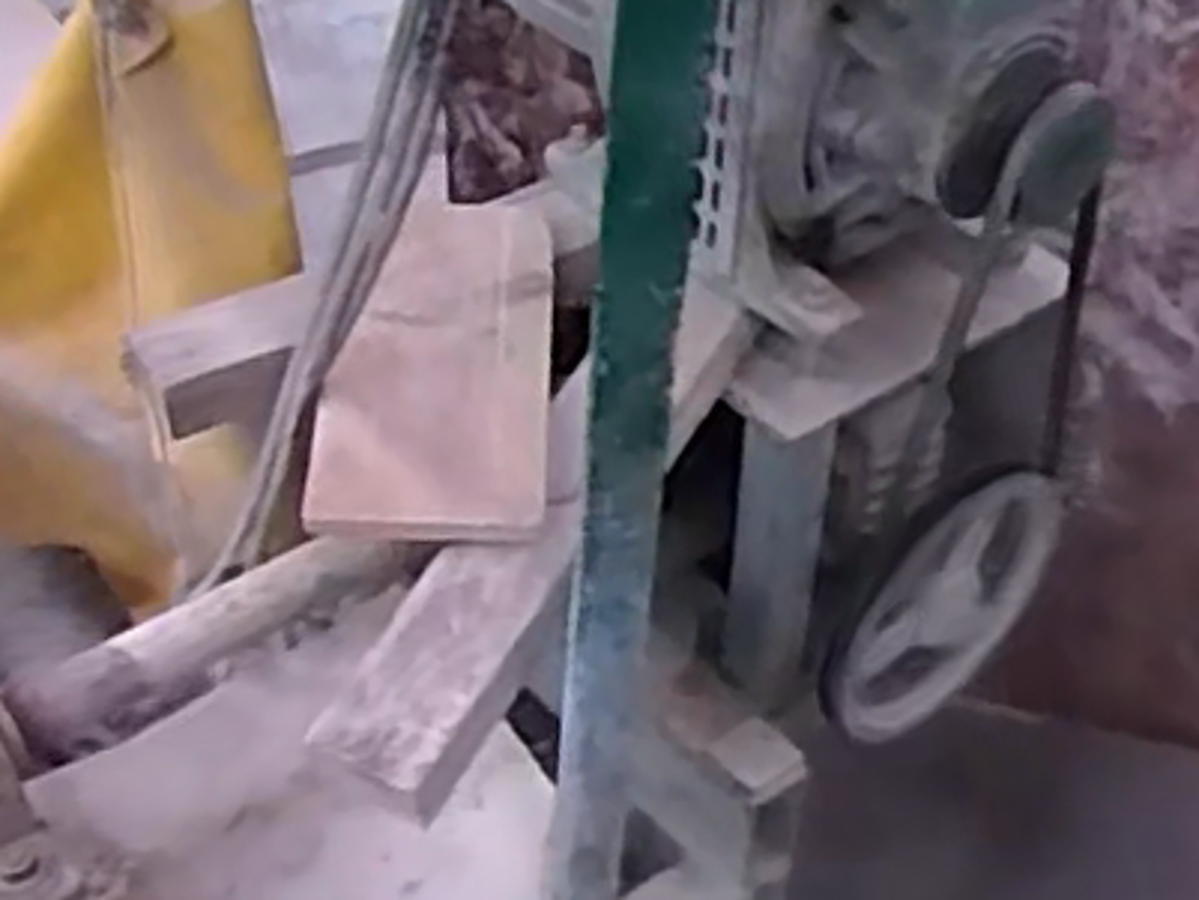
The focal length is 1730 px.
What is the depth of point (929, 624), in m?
1.13
